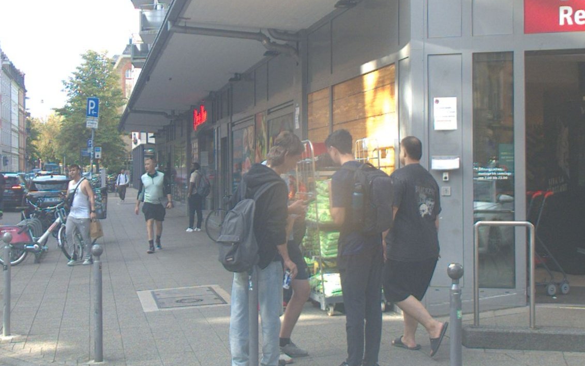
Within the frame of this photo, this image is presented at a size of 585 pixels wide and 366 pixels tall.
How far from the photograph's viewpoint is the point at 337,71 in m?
10.9

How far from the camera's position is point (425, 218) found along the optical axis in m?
6.78

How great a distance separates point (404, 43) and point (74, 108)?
229 ft

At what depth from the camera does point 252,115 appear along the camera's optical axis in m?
16.7

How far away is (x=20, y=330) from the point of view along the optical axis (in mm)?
8226

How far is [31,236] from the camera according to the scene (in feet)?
48.5

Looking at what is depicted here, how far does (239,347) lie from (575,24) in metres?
4.22

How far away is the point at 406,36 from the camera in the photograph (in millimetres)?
8540

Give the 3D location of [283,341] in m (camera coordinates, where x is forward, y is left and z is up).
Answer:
(6.37, 0.07, -1.15)

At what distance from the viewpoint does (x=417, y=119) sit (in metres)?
8.22

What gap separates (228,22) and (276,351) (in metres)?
6.47

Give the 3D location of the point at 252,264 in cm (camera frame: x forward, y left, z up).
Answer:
(601, 29, -55)

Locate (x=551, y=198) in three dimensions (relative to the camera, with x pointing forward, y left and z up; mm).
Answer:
(10644, -3206, -178)

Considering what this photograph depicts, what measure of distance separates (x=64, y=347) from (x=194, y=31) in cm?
579

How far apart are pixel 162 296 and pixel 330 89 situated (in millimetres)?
3437

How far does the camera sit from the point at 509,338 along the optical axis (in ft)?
23.0

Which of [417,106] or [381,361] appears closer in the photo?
[381,361]

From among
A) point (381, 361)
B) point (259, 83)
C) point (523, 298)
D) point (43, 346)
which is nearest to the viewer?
point (381, 361)

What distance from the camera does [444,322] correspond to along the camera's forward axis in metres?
6.62

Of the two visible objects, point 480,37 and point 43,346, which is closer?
point 43,346

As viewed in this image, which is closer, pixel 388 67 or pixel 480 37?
pixel 480 37

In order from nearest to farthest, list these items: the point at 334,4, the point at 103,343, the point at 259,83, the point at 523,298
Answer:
the point at 103,343
the point at 523,298
the point at 334,4
the point at 259,83

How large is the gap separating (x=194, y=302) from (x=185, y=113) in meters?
20.3
